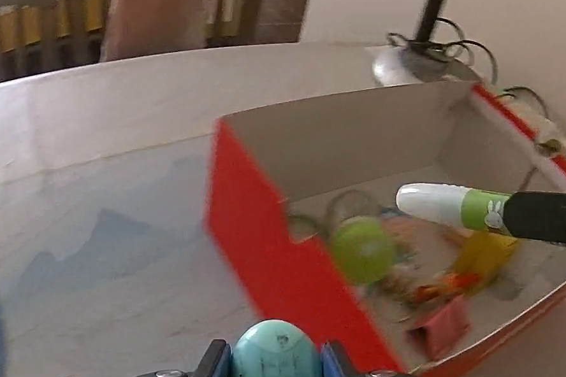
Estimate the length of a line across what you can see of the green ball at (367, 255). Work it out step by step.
Physical size ≈ 4.9 cm
Endpoints: (341, 222), (385, 277)
Apparent size = √((385 - 341)² + (277 - 222)²) = 70 px
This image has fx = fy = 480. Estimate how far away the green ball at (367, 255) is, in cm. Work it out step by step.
Distance = focal length × physical size / apparent size = 480 × 4.9 / 70 = 33.6 cm
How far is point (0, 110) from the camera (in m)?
0.447
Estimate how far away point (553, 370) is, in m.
0.343
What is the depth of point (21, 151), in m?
0.411
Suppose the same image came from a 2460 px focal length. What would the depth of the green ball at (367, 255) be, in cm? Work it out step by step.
Distance = focal length × physical size / apparent size = 2460 × 4.9 / 70 = 172.2 cm
